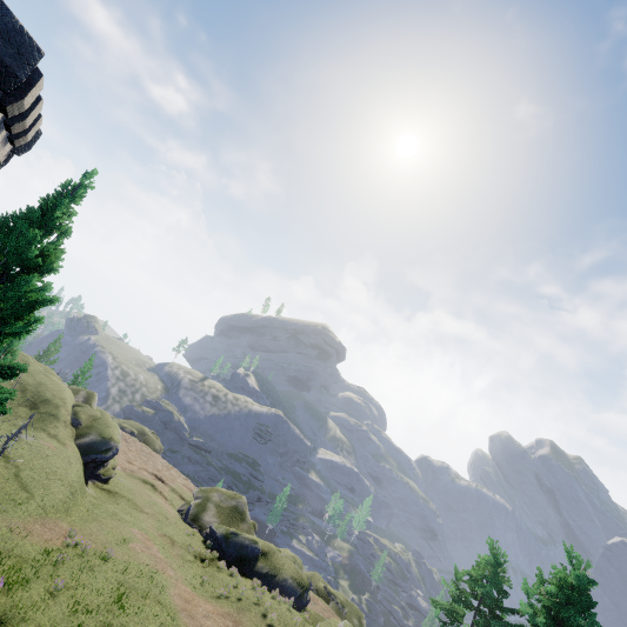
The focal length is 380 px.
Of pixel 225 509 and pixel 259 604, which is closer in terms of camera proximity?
pixel 259 604

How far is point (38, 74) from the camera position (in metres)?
12.6

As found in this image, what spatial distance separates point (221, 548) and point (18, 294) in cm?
3540

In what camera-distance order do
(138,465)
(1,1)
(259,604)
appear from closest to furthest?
(1,1), (259,604), (138,465)

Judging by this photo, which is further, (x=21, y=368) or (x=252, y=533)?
(x=252, y=533)

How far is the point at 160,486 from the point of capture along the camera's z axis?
5078 cm

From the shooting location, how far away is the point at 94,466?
39765mm

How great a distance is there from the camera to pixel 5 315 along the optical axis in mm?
9774

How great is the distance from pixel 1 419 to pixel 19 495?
50.3 feet

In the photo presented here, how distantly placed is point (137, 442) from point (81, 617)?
55.3m

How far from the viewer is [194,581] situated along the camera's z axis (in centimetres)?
2919

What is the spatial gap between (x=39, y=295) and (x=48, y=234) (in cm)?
187

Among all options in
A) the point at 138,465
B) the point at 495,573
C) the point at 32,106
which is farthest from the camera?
the point at 138,465

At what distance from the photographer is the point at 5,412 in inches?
417

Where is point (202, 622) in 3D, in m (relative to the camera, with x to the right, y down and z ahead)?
(-7.01, 19.14, 23.93)

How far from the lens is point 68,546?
23.5 metres

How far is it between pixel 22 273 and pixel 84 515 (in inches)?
1067

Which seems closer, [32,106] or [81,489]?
[32,106]

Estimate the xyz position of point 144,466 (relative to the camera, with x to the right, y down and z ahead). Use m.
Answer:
(-27.39, 24.30, 59.78)

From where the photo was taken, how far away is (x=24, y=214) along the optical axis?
9.72 metres

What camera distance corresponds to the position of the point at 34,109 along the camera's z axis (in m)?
14.6

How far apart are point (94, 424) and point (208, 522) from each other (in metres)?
17.5

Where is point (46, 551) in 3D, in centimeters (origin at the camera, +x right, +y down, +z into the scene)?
(-1513, 1332, 2090)
